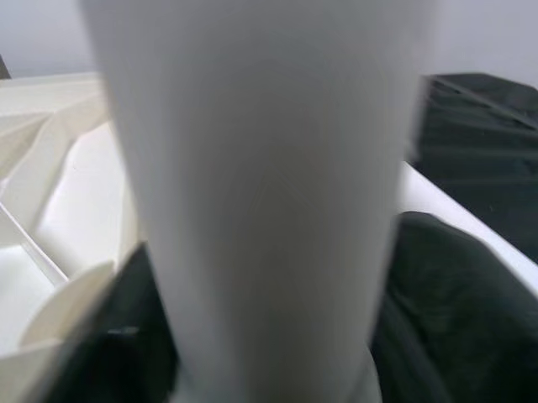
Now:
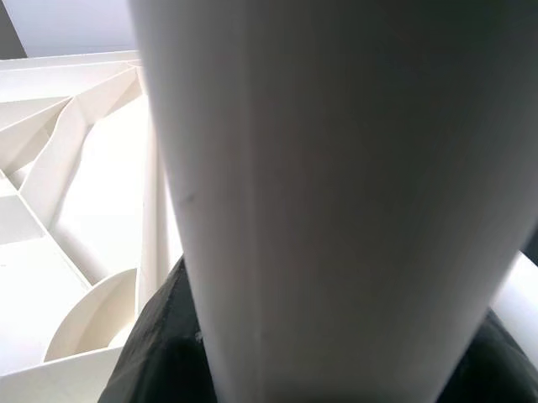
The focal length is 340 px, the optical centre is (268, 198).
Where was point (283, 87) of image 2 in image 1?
out of view
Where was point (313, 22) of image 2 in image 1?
out of view
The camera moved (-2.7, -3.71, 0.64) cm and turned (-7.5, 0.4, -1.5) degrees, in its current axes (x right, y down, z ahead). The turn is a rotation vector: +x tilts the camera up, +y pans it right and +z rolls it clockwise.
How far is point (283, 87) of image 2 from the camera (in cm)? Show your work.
In image 1: out of view, so can't triangulate
Depth by eye ~ 4.4 cm
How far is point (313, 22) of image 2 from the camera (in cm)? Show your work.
In image 1: out of view, so can't triangulate
Depth by eye ~ 4.1 cm
